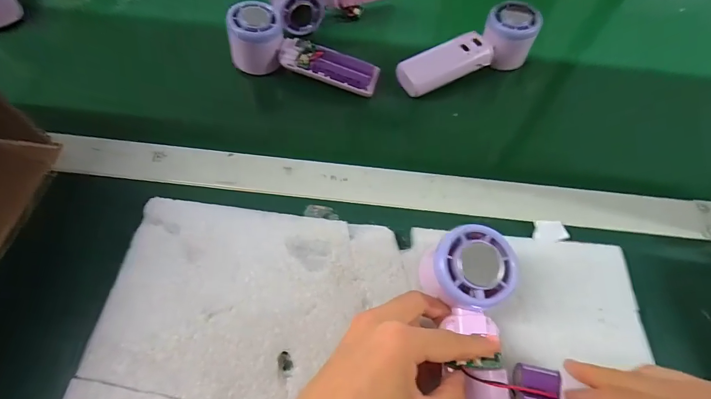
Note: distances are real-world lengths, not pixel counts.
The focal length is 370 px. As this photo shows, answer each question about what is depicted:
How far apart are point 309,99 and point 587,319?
1.207 feet

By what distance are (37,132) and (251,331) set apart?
26.8cm

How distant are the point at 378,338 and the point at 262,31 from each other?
0.325m

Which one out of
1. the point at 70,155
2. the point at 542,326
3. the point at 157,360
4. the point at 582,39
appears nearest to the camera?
the point at 157,360

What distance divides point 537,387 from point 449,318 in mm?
69

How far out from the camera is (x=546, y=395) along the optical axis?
24.7 cm

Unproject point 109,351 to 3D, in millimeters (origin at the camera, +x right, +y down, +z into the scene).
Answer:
(-171, 106, 259)

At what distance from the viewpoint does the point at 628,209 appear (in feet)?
1.161

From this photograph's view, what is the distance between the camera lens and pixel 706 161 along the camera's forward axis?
1.356ft

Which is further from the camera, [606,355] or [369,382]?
[606,355]

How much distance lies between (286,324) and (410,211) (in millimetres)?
148

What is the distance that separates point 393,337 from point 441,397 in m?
0.047

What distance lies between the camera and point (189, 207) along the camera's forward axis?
31.9 centimetres

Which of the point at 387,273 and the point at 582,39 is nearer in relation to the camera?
the point at 387,273

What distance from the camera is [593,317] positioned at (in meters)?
0.293

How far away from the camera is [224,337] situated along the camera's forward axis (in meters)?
0.271

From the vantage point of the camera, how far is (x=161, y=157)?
0.354m

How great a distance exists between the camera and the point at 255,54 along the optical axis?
1.308 ft

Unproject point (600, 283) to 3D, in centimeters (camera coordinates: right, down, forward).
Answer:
(19.9, 6.8, 30.7)

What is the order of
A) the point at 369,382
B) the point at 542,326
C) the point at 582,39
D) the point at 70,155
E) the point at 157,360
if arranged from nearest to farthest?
1. the point at 369,382
2. the point at 157,360
3. the point at 542,326
4. the point at 70,155
5. the point at 582,39

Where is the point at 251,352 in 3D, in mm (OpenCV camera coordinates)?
(-75, 109, 268)

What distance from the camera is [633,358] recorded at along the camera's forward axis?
0.908 ft
